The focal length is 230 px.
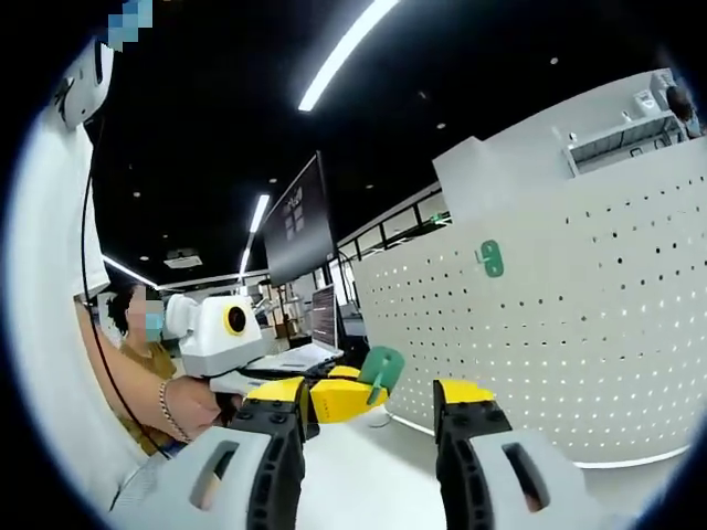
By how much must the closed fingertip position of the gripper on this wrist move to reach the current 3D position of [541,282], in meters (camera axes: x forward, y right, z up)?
(0.075, 0.179, 0.044)

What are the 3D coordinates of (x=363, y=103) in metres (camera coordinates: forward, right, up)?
(1.941, -0.029, 1.726)

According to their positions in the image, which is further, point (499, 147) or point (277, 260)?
point (499, 147)

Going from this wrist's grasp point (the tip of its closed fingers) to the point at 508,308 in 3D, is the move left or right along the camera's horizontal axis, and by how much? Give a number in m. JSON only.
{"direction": "right", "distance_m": 0.158}

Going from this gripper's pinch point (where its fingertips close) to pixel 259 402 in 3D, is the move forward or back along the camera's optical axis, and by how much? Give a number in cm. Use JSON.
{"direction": "back", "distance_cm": 4.9}

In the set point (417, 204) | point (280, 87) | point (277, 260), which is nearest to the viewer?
point (277, 260)

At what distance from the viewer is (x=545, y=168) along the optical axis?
5.910 feet

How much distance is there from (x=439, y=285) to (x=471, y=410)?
0.873 ft

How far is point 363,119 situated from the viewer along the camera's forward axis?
85.86 inches

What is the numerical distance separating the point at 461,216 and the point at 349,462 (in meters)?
2.857

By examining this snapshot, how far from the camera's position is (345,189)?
11.780ft

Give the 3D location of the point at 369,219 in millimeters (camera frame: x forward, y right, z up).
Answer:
(4820, 59, 1101)

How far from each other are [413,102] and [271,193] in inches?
86.28

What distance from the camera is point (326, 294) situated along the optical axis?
2.922 ft

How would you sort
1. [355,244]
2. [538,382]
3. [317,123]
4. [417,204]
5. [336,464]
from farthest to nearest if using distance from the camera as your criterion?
1. [355,244]
2. [417,204]
3. [317,123]
4. [336,464]
5. [538,382]

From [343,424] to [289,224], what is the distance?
27.97 inches

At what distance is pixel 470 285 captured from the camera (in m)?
0.284

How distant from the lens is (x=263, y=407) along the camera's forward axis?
0.247 feet

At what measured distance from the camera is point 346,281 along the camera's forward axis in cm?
572.3

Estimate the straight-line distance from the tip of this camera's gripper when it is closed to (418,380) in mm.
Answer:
309

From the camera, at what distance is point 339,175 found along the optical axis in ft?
10.433

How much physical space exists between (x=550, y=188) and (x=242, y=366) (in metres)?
2.817

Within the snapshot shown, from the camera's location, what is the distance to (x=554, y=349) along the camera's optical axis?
7.50 inches

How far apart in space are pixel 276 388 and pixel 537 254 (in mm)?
262

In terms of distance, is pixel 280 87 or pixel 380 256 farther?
pixel 280 87

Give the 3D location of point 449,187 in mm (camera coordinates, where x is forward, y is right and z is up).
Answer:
(2773, 1070, 1101)

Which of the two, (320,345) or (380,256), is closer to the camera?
(380,256)
